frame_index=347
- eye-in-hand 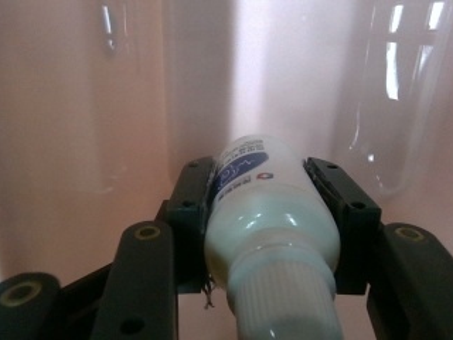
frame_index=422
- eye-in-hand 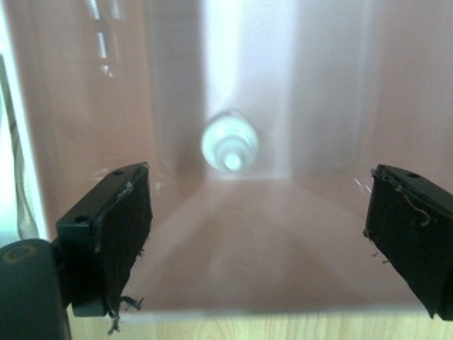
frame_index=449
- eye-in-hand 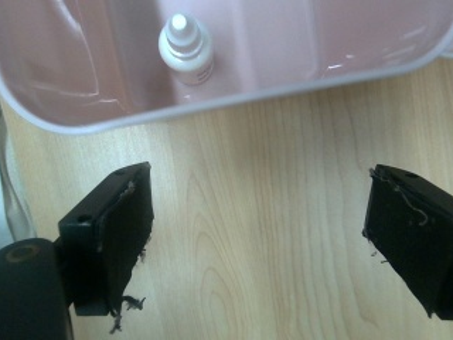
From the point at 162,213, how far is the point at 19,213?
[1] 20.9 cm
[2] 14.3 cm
[2] 14.3 cm

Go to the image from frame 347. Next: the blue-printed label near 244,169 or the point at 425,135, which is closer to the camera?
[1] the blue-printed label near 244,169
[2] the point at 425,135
[1] the blue-printed label near 244,169

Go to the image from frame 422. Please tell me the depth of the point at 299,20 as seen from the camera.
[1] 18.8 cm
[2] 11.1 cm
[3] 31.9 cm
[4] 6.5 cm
[1] 18.8 cm

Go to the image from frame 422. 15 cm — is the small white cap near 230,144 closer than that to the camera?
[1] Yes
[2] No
[2] No

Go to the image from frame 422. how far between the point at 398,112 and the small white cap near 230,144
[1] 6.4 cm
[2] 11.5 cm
[2] 11.5 cm

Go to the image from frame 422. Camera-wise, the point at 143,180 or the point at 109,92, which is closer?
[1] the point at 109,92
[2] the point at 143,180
[2] the point at 143,180

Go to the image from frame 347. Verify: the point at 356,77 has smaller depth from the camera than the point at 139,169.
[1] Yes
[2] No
[1] Yes

